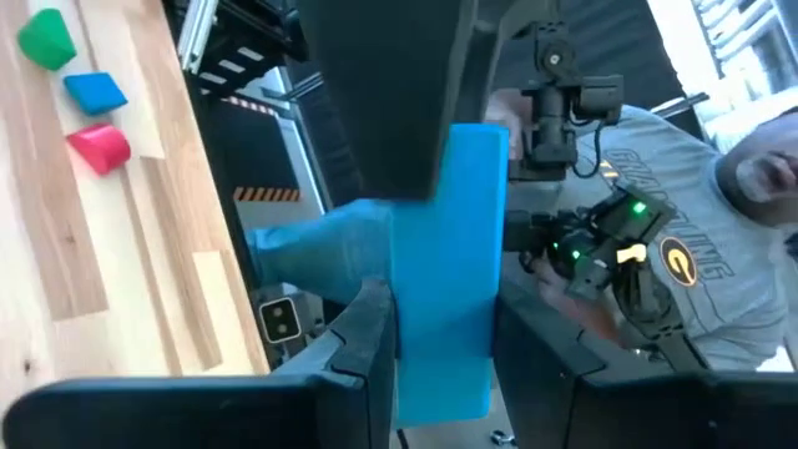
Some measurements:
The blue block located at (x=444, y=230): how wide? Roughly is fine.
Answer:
1 inch
